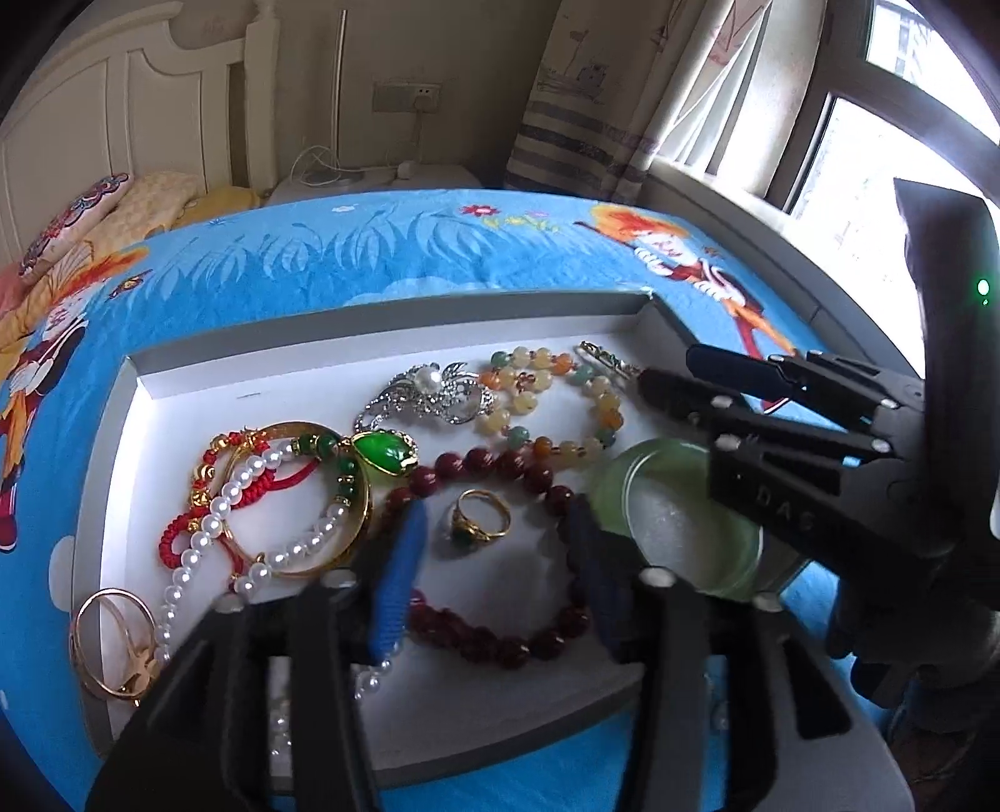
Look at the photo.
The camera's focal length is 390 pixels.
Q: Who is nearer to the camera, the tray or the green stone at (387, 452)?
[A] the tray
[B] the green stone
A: [A]
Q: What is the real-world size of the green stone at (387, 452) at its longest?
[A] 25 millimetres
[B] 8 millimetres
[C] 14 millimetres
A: [A]
